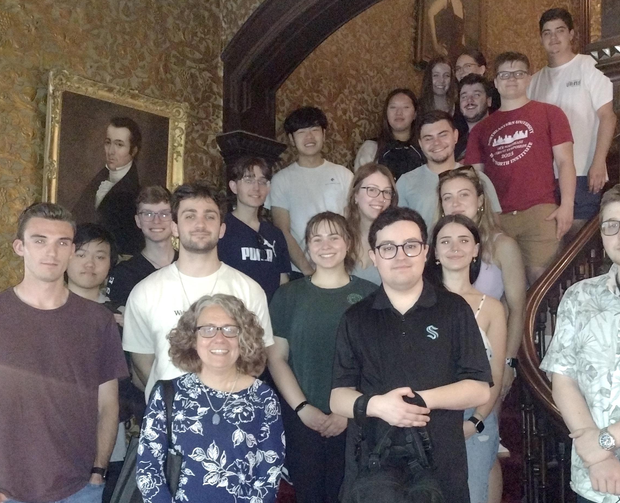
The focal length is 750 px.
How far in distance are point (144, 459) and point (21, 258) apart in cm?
192

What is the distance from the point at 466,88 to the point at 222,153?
1.55 meters

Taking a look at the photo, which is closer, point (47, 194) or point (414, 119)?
point (47, 194)

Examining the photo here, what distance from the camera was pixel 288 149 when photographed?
17.0 feet

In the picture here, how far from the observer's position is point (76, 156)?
4021 mm

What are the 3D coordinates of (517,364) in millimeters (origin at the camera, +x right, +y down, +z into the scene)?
(846, 463, 3046)

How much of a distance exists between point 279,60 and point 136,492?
312cm

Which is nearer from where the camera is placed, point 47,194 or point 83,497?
point 83,497

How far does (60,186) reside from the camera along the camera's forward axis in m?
3.94

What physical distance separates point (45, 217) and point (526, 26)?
5.87m

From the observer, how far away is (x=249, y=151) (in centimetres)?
476

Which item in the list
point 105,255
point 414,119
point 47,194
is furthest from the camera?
point 414,119

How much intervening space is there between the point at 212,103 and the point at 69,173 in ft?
3.88

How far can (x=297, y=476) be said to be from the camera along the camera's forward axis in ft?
8.87

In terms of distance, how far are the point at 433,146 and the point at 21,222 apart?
1924 mm

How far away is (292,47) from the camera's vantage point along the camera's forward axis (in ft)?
15.5

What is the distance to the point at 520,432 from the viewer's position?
3718mm

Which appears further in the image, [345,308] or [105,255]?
[105,255]

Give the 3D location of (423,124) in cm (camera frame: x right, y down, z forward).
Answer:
(55, -62, 365)

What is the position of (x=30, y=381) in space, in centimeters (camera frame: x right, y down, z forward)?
(-89, 42, 241)

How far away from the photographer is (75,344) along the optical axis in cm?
251

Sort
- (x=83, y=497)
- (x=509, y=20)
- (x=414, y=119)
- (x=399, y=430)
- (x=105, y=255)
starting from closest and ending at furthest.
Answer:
(x=399, y=430), (x=83, y=497), (x=105, y=255), (x=414, y=119), (x=509, y=20)

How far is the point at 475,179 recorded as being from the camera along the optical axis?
3072 mm
